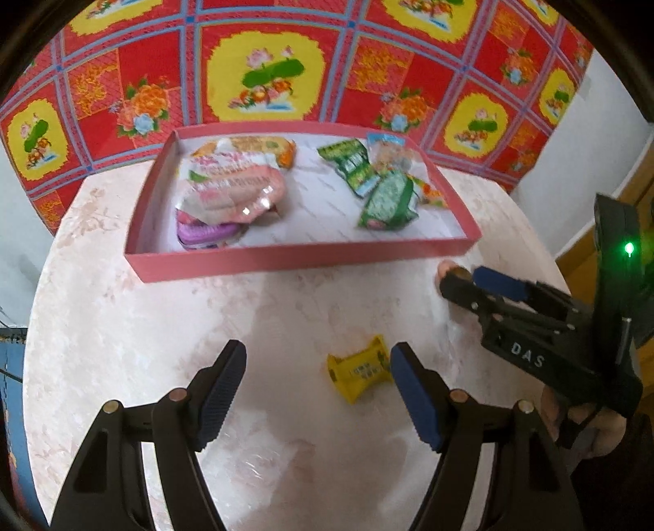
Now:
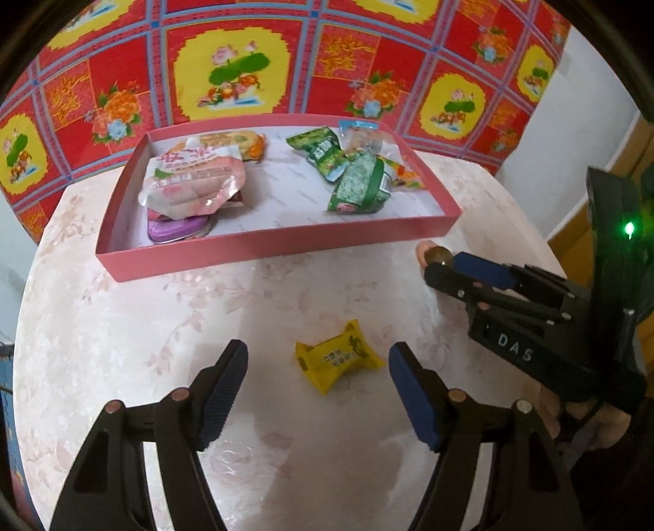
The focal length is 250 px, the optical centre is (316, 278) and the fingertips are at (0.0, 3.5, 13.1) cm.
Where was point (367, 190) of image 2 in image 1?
[396, 209]
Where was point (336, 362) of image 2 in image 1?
[364, 375]
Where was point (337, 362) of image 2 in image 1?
[366, 374]
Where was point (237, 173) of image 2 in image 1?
[275, 184]
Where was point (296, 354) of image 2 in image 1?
[327, 366]
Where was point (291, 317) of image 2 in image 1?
[321, 329]
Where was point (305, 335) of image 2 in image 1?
[334, 347]
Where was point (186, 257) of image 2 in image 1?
[218, 263]
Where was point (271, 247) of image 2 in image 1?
[303, 260]
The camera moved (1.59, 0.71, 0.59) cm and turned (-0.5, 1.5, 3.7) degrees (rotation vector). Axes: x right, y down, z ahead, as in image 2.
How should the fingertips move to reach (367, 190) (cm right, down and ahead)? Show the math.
In image 1: (396, 209)
Lens distortion: too large to triangulate
Estimated depth ≈ 17.8 cm
Right of the camera ≈ 3.8 cm
Down from the camera ≈ -6.6 cm
Offset = (right, down, depth) - fingertips = (3.8, -6.6, 17.8) - (0.0, 3.5, 13.1) = (3.8, -10.1, 4.7) cm
Between the fingers? no
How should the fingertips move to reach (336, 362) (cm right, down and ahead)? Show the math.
In image 1: (364, 375)
Lens distortion: too large to triangulate
Estimated depth ≈ 12.0 cm
Right of the camera ≈ 1.0 cm
Down from the camera ≈ 4.3 cm
Offset = (right, down, depth) - fingertips = (1.0, 4.3, 12.0) - (0.0, 3.5, 13.1) = (1.0, 0.8, -1.1) cm
Between the fingers? yes
